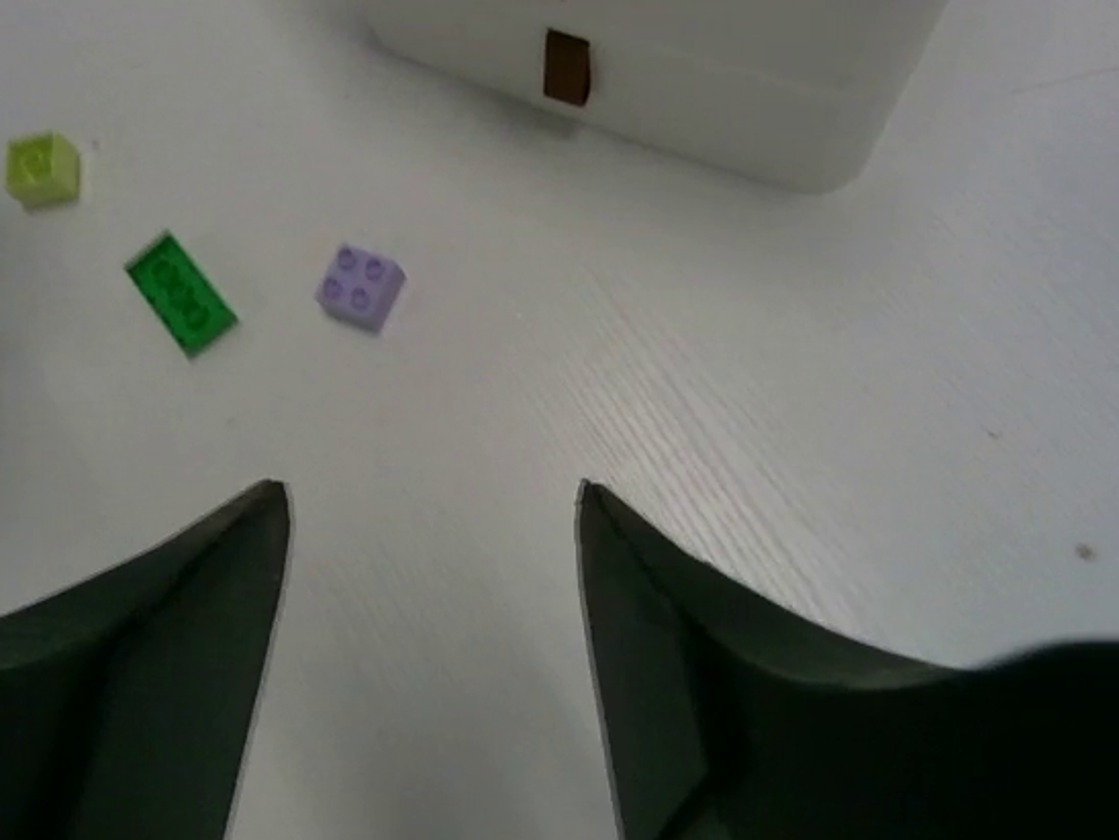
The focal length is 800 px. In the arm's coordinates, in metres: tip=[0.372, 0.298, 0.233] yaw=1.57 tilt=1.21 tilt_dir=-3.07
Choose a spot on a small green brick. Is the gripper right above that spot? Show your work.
Small green brick: at (41, 160)
Going straight down, the gripper lands at: (539, 599)
Error right in the picture ≈ -0.269 m
Error up in the picture ≈ 0.236 m
Picture right, in the arm's axes = (cos(yaw), sin(yaw)) = (cos(1.57), sin(1.57)) = (0.001, 1.000)
Picture up, in the arm's axes = (-sin(yaw), cos(yaw)) = (-1.000, 0.001)
Move = error right · picture right + error up · picture up = -0.269 · (0.001, 1.000) + 0.236 · (-1.000, 0.001) = (-0.236, -0.269) m
Target = tip + move = (0.372, 0.298) + (-0.236, -0.269) = (0.136, 0.029) m
Distance to move = √((-0.236)² + (-0.269)²) = 0.358 m
Lined up (within 0.02 m)? 0.358 ≥ 0.02, so no
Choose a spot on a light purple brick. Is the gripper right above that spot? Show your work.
Light purple brick: at (364, 283)
Going straight down, the gripper lands at: (539, 599)
Error right in the picture ≈ -0.078 m
Error up in the picture ≈ 0.146 m
Picture right, in the arm's axes = (cos(yaw), sin(yaw)) = (cos(1.57), sin(1.57)) = (0.001, 1.000)
Picture up, in the arm's axes = (-sin(yaw), cos(yaw)) = (-1.000, 0.001)
Move = error right · picture right + error up · picture up = -0.078 · (0.001, 1.000) + 0.146 · (-1.000, 0.001) = (-0.146, -0.078) m
Target = tip + move = (0.372, 0.298) + (-0.146, -0.078) = (0.226, 0.220) m
Distance to move = √((-0.146)² + (-0.078)²) = 0.166 m
Lined up (within 0.02 m)? 0.166 ≥ 0.02, so no
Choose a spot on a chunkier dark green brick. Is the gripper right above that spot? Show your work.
Chunkier dark green brick: at (182, 297)
Going straight down, the gripper lands at: (539, 599)
Error right in the picture ≈ -0.179 m
Error up in the picture ≈ 0.151 m
Picture right, in the arm's axes = (cos(yaw), sin(yaw)) = (cos(1.57), sin(1.57)) = (0.001, 1.000)
Picture up, in the arm's axes = (-sin(yaw), cos(yaw)) = (-1.000, 0.001)
Move = error right · picture right + error up · picture up = -0.179 · (0.001, 1.000) + 0.151 · (-1.000, 0.001) = (-0.151, -0.179) m
Target = tip + move = (0.372, 0.298) + (-0.151, -0.179) = (0.221, 0.119) m
Distance to move = √((-0.151)² + (-0.179)²) = 0.234 m
Lined up (within 0.02 m)? 0.234 ≥ 0.02, so no
